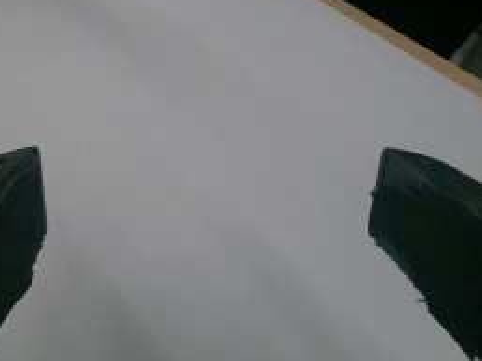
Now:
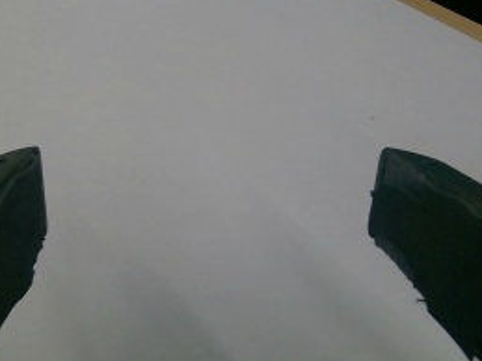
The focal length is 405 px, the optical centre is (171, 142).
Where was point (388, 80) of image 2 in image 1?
[363, 107]
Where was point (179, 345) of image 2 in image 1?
[182, 349]
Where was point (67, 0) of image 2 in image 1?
[67, 16]
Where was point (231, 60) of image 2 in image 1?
[223, 82]
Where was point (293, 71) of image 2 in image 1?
[279, 95]
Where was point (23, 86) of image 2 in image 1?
[27, 98]
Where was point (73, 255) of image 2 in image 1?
[81, 264]
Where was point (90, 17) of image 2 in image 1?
[89, 33]
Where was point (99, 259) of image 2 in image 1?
[106, 268]
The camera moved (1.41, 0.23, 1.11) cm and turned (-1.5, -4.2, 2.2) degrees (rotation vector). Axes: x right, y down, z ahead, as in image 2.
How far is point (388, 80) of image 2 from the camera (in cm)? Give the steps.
In image 1: (363, 107)
Lens distortion: small
Without the rotation = (363, 107) rotated by (1.5, 4.2, -2.2) degrees = (400, 86)
Shift in x = 400 - 388 = 12 px
Pixels from centre = 400 - 171 = 229 px
Depth = (focal length * move right - pixels from centre * move ahead) / shift = (405 * 1.41 - 229 * 1.11) / 12 = (571.05 - 254.19) / 12 = 316.86 / 12 = 26.4 cm
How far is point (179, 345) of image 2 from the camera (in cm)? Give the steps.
In image 1: (182, 349)
Lens distortion: small
Without the rotation = (182, 349) rotated by (1.5, 4.2, -2.2) degrees = (219, 336)
Shift in x = 219 - 179 = 40 px
Pixels from centre = 219 - 171 = 48 px
Depth = (focal length * move right - pixels from centre * move ahead) / shift = (405 * 1.41 - 48 * 1.11) / 40 = (571.05 - 53.28) / 40 = 517.77 / 40 = 12.9 cm
